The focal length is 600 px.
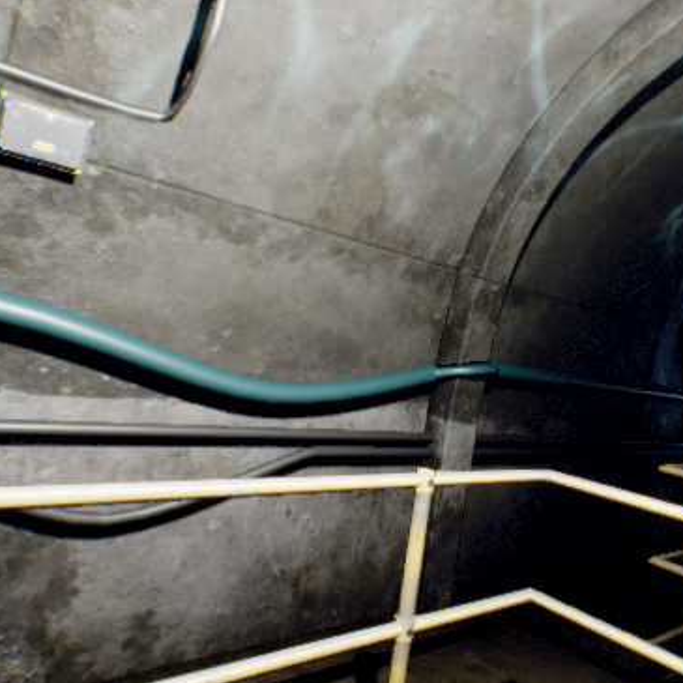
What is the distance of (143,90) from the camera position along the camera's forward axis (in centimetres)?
262

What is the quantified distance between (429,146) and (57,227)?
6.14 ft

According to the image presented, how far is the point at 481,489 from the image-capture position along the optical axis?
4293mm

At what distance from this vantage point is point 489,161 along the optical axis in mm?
3531

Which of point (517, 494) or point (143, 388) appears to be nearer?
point (143, 388)

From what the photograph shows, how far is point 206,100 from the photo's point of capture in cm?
274

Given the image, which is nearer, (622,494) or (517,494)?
(622,494)

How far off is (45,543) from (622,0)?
3.75 metres

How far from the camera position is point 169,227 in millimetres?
2877

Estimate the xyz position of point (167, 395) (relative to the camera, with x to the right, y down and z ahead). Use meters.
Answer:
(-0.78, 0.25, 3.00)

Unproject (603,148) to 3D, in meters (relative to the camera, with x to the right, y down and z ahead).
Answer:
(1.78, -1.31, 3.76)

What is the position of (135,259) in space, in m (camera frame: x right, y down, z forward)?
(-0.87, -0.37, 2.83)

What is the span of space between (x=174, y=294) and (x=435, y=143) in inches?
63.5

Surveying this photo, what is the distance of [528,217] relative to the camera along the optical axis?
363cm

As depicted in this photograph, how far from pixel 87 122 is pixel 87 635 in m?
2.19

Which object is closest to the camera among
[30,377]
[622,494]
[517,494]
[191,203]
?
[622,494]

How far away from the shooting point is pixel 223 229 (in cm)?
300

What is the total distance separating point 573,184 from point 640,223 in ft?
3.23

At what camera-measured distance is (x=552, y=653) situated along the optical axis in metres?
3.47

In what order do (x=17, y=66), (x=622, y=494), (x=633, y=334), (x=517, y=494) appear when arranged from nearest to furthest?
1. (x=622, y=494)
2. (x=17, y=66)
3. (x=517, y=494)
4. (x=633, y=334)

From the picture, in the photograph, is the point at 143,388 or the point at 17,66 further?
the point at 143,388

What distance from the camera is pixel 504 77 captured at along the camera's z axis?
3.16 metres

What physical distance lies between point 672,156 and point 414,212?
212 cm
